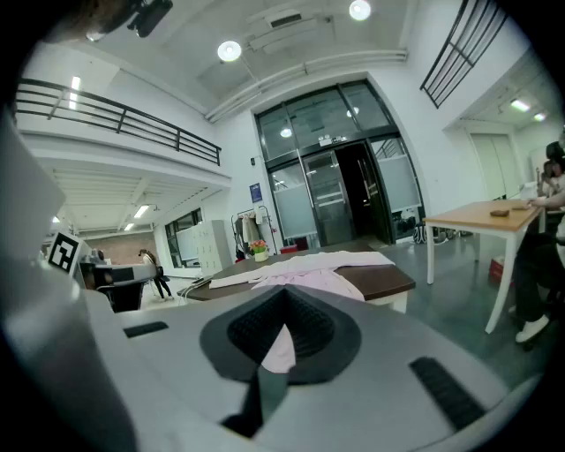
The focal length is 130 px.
Range to the dress @ column 308, row 265 (meters)?
The picture puts the dress @ column 308, row 265 at a depth of 0.76 m.

Report the point-to-point distance between the dress @ column 308, row 265 and the point at column 264, row 139. Report lengths in meters.
The straight-line distance between the dress @ column 308, row 265 and the point at column 264, row 139 is 3.85 m.

Compute the depth of the point at column 264, row 139 in camera coordinates. Report lengths in meters.
The estimated depth of the point at column 264, row 139 from the camera is 3.49 m.

Roughly how far is the point at column 166, row 260 from the point at column 329, row 262 in the actual scene (meters)?
Going straight from the point at column 166, row 260 to the point at column 329, row 262 covers 7.77 m.

Is the point at column 329, row 262 less than 2 m out from the lens? (Y/N)
Y

Say the depth of the point at column 226, row 152. Report lengths in meters.
The point at column 226, row 152 is at a depth of 3.48 m.

What's the length of the vector from the point at column 163, row 168 to the point at column 172, row 162 (meters)?
The point at column 172, row 162 lies at a distance from the point at column 163, row 168 of about 0.23 m.

